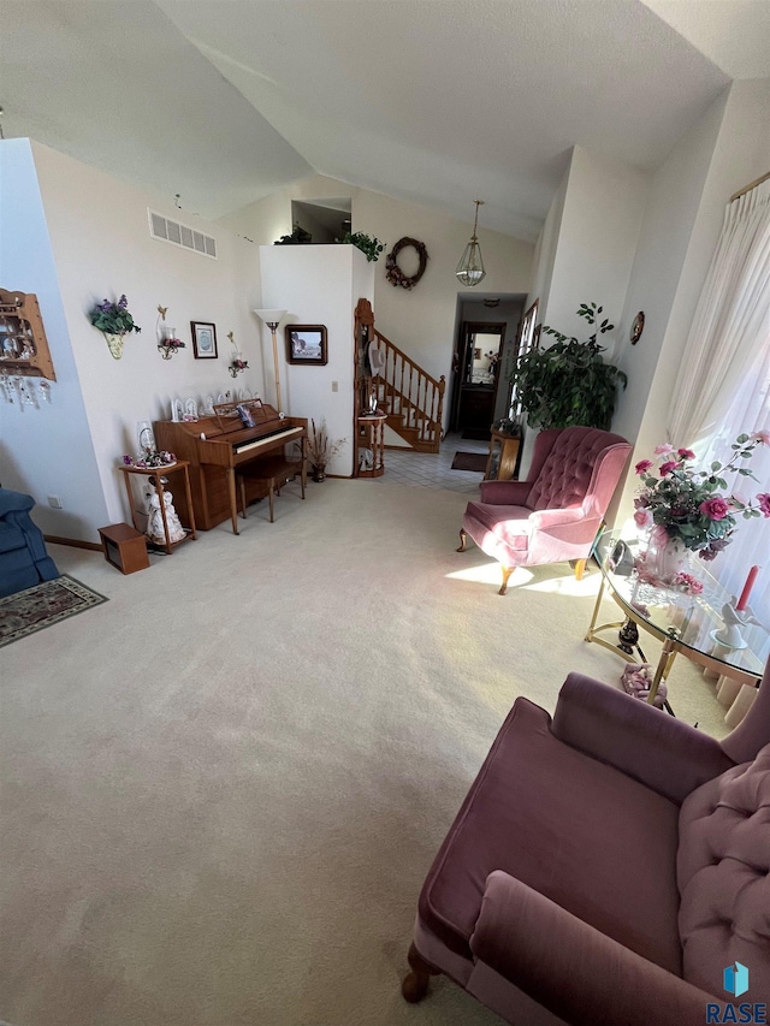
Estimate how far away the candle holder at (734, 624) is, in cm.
163.0
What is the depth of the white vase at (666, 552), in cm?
179.8
